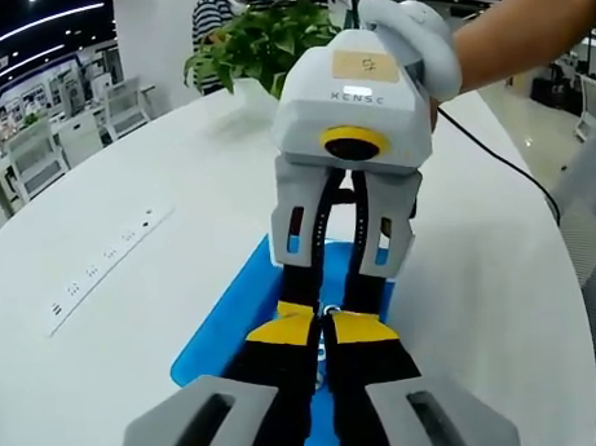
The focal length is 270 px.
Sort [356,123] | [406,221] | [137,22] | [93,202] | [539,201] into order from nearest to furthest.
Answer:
[356,123]
[406,221]
[539,201]
[93,202]
[137,22]

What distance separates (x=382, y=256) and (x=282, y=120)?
0.091m

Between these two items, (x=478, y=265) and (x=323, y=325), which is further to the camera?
(x=478, y=265)

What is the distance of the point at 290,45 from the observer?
466mm

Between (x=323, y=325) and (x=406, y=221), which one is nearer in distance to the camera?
(x=323, y=325)

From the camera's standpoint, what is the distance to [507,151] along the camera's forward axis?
0.432 meters

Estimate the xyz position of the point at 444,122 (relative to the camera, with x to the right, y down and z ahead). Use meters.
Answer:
(0.369, -0.249, 0.586)

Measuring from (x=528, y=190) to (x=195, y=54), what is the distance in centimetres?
77.5

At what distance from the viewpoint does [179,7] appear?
6.966ft

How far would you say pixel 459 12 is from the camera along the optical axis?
358.0 cm

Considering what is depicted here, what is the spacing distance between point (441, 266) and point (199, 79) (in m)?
0.591

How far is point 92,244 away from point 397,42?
0.477 metres

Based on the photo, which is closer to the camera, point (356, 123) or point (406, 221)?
point (356, 123)

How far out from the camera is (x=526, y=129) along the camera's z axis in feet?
7.591

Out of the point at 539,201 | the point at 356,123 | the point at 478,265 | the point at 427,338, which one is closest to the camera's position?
the point at 356,123

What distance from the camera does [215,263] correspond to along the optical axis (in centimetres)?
30.9

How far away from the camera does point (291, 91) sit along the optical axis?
93mm

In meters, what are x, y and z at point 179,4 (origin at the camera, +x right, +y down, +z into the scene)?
(-1.413, -2.356, 2.104)

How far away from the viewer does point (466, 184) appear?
0.369m

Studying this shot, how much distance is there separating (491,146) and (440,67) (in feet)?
1.701

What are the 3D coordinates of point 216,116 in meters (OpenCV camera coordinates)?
(-0.270, -0.335, 0.811)

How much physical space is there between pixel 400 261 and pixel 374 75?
101 mm

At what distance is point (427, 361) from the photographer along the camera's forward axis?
187mm
